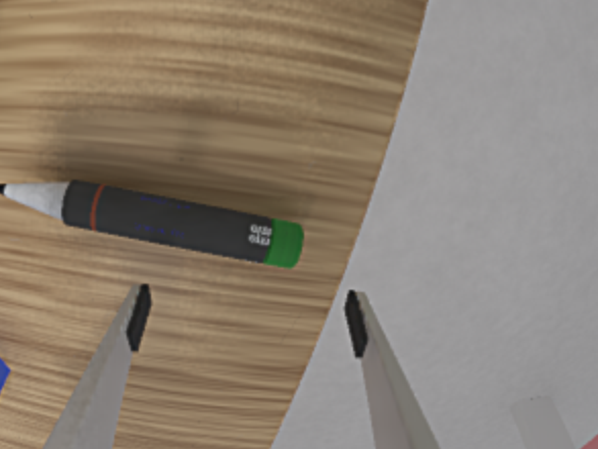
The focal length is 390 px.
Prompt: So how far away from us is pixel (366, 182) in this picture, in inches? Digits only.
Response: 4.8

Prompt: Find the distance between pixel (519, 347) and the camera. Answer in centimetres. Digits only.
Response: 171.3

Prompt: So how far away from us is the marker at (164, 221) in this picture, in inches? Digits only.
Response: 4.2

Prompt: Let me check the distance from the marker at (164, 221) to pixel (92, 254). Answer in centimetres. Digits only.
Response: 4.2

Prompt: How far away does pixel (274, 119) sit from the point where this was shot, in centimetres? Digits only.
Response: 10.8

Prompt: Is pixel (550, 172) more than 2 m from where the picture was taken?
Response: Nope.

